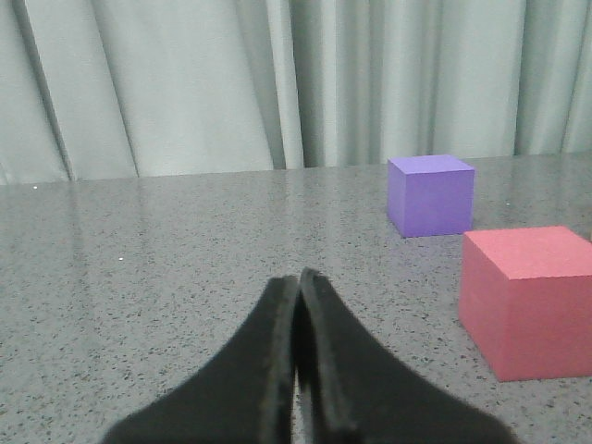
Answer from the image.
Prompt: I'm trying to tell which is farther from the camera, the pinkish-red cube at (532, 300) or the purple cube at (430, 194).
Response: The purple cube

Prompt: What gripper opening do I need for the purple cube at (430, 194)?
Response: 8.1 cm

